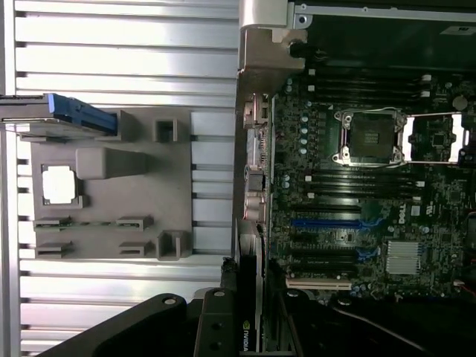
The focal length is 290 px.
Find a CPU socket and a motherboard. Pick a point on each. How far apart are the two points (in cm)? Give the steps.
CPU socket: at (370, 140), depth: about 38.5 cm
Motherboard: at (370, 156), depth: about 38.7 cm
Difference across the image: about 2.1 cm
Depth difference = 38.7 - 38.5 = 0.2 cm
Straight-line distance = sqrt(difference across the image^2 + depth difference^2) = sqrt(2.1^2 + 0.2^2) = 2.1 cm
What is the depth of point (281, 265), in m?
0.398
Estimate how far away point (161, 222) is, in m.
0.406
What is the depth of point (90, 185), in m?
0.402
